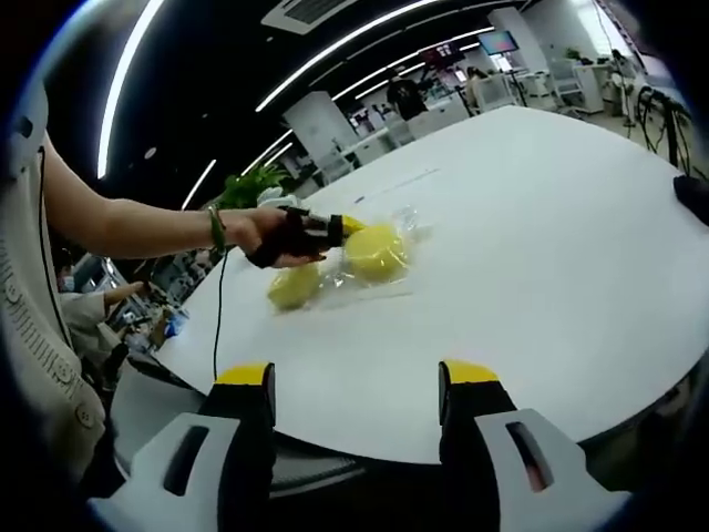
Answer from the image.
camera-to-larger block @ [377, 252] distance (centimetres) = 30
viewer distance to the smaller block @ [293, 288] (centimetres) = 37
the point at [240, 388] observed depth (centimetres) = 8
distance from the point at [240, 388] to the smaller block @ [293, 288] (centimetres) = 30
the larger block @ [377, 252] ↔ the white table @ [554, 255] distance (centimetres) = 21
